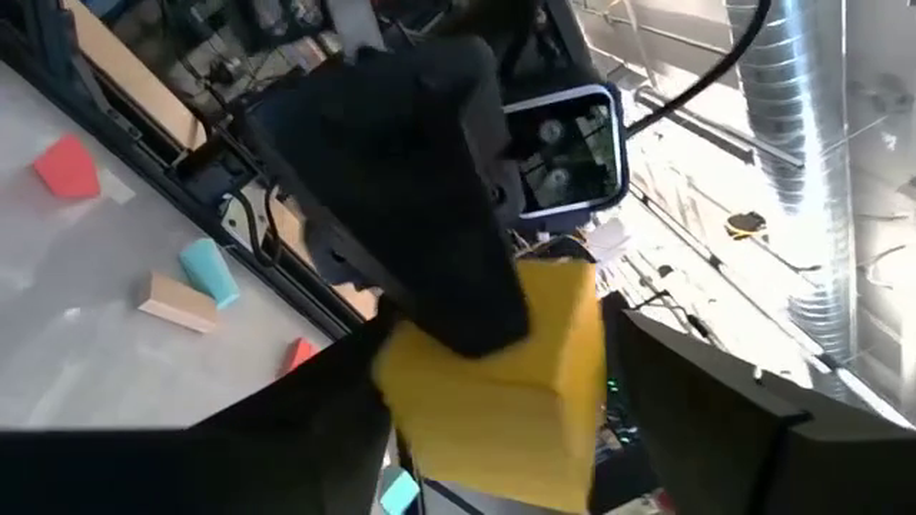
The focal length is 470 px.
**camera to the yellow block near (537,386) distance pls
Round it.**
Roughly 7 centimetres

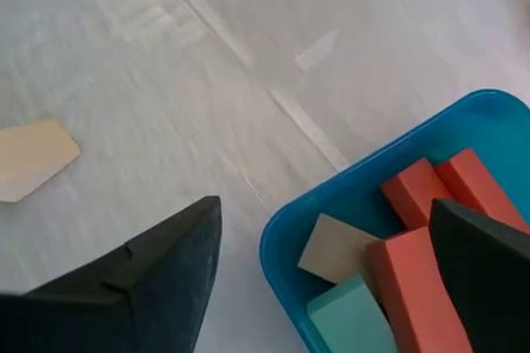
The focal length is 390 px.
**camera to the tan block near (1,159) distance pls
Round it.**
Roughly 19 centimetres

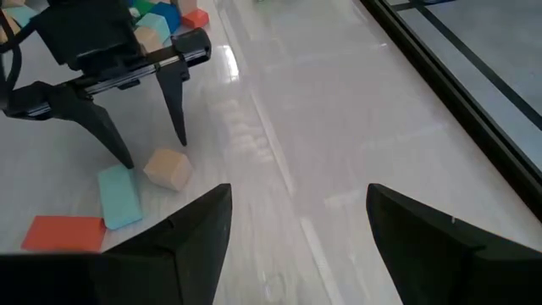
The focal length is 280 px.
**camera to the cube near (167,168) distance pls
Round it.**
Roughly 26 centimetres

